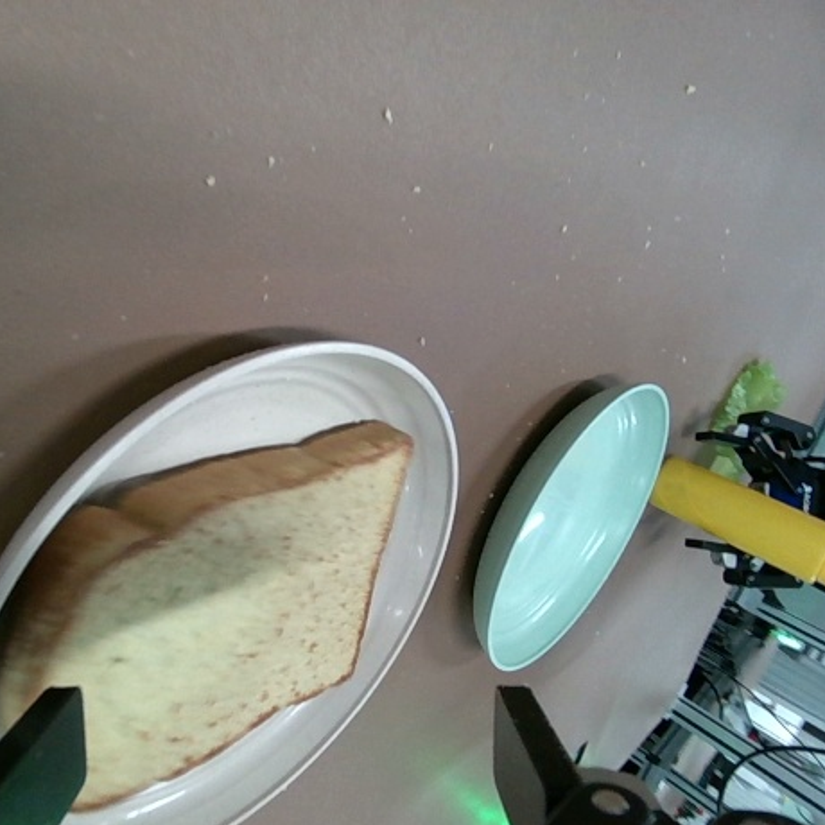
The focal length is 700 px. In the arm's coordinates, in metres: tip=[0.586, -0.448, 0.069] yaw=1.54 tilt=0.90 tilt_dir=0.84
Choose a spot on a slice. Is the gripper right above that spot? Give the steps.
Slice: pixel (208, 608)
Going straight down, the gripper lands at: (161, 576)
Error right in the image ≈ 0.012 m
Error up in the image ≈ -0.023 m
Image right, in the arm's axes = (cos(yaw), sin(yaw)) = (cos(1.54), sin(1.54)) = (0.031, 1.000)
Image up, in the arm's axes = (-sin(yaw), cos(yaw)) = (-1.000, 0.031)
Move = error right × image right + error up × image up = 0.012 × (0.031, 1.000) + (-0.023) × (-1.000, 0.031) = (0.023, 0.011) m
Goal = tip + move = (0.586, -0.448) + (0.023, 0.011) = (0.609, -0.437) m
Distance to move = √(0.023² + 0.011²) = 0.025 m
Lined up (within 0.02 m)? 0.025 ≥ 0.02, so no
